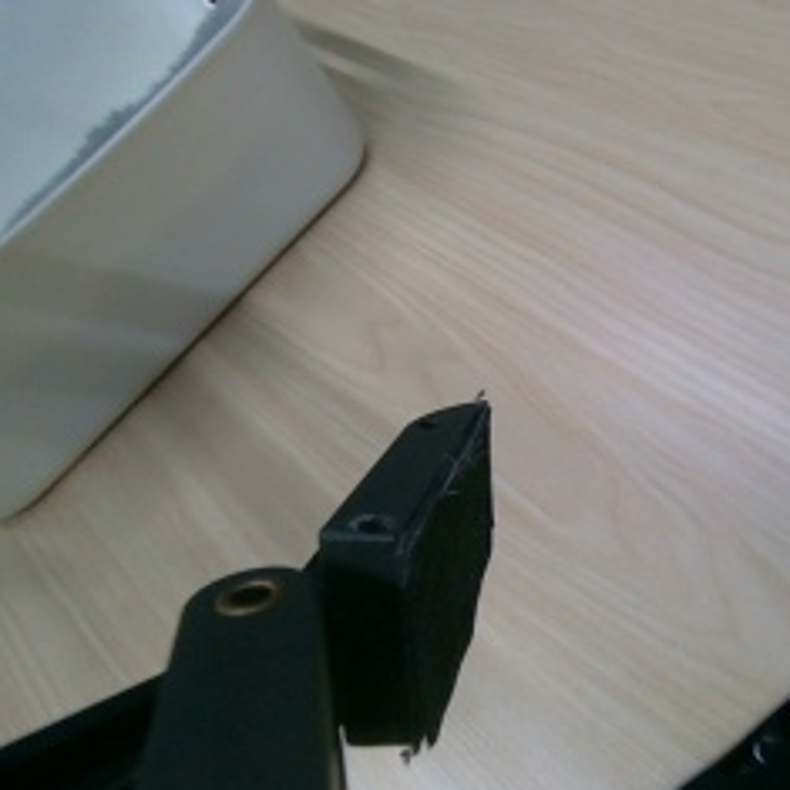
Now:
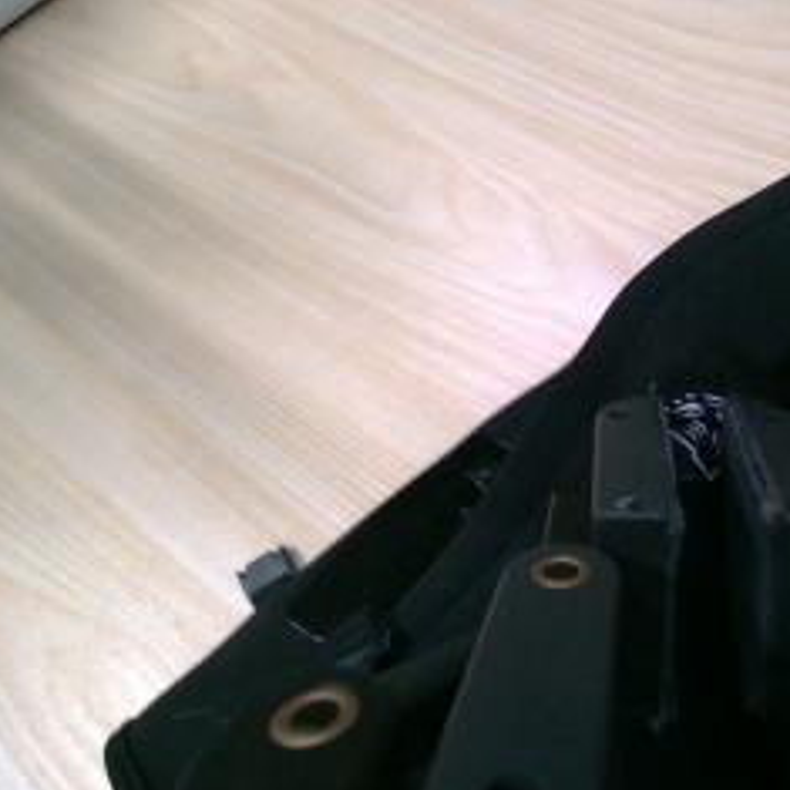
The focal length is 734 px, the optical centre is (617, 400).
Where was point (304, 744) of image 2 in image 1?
on the gripper
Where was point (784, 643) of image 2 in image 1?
on the gripper
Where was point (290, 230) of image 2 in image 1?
hidden
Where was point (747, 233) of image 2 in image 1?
moved
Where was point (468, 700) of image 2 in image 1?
on the gripper
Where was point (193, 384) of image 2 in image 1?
hidden
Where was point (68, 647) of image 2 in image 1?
out of view
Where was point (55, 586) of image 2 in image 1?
out of view
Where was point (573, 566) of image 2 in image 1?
on the gripper
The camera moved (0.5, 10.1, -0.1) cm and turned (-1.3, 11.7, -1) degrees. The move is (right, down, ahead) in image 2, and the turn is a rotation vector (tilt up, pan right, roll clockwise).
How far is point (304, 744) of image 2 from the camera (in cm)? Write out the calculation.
In image 1: it moves with the camera, so can't triangulate
Depth ≈ 5.2 cm
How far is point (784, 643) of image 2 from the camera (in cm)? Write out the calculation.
In image 1: it moves with the camera, so can't triangulate
Depth ≈ 7.5 cm
